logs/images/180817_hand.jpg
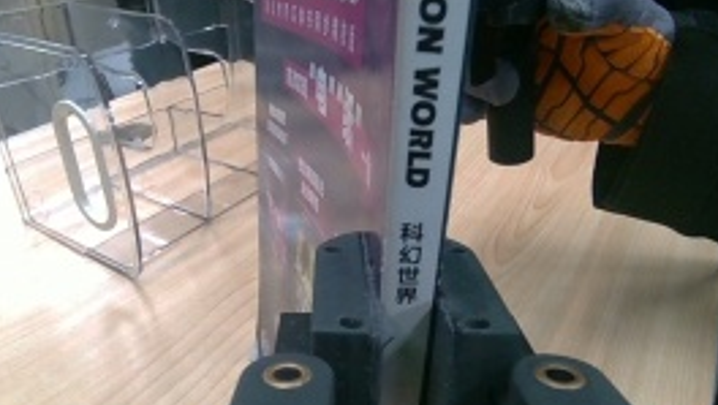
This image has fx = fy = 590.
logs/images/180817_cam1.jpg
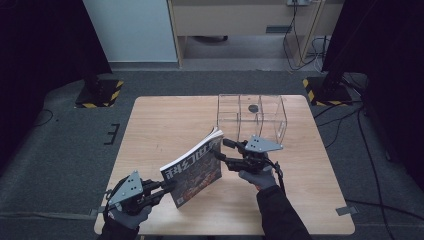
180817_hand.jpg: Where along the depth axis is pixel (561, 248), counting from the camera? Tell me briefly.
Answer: 43.1 centimeters, roughly.
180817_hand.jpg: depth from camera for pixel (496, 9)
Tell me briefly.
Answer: The camera is 23.0 centimeters from pixel (496, 9).
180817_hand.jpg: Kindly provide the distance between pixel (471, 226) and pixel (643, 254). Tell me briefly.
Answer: Approximately 12.2 centimeters.
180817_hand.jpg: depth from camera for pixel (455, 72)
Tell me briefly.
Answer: 6.7 centimeters or so.
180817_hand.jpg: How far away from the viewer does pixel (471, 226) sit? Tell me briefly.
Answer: 45.2 centimeters, roughly.
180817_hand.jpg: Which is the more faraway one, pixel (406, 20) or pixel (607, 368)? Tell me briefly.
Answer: Pixel (607, 368) is the more distant one.
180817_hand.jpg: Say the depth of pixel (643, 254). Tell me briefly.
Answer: That's 43.2 centimeters.
